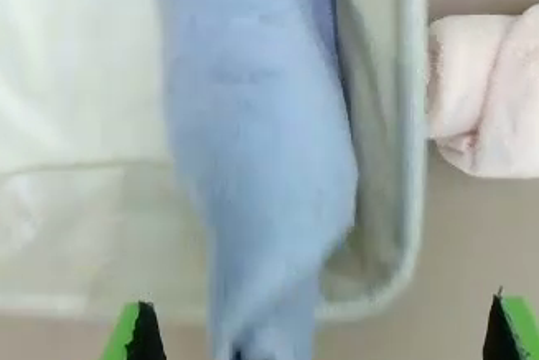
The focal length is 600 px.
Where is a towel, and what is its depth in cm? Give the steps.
Pixel: (254, 96)
Edge pixels: (167, 126), (343, 102)
Span in the image = √((343 − 167)² + (126 − 102)²) = 178 px
True span ≈ 6.7 cm
Distance from the camera = focal length × true span ÷ span in the image = 600 × 6.7 ÷ 178 = 22.6 cm
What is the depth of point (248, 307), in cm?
16.7
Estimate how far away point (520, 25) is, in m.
0.271
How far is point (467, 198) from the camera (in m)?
0.365
